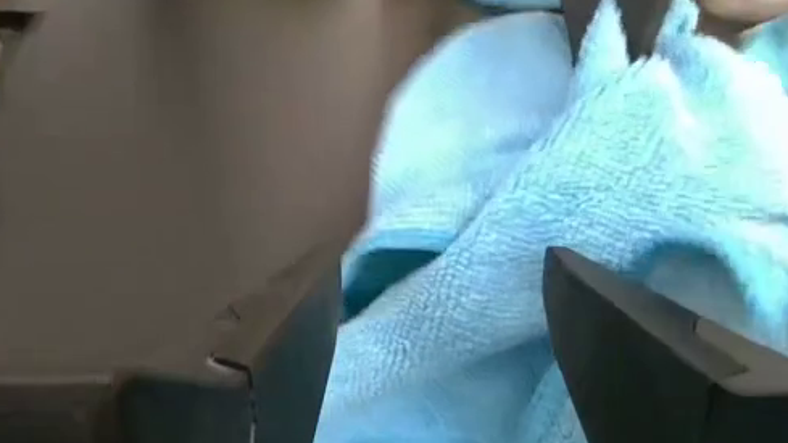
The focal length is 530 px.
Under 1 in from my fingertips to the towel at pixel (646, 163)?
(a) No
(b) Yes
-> (a) No
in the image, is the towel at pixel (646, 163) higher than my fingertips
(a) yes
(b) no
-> (a) yes
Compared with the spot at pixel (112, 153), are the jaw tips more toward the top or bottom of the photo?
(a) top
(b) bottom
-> (b) bottom
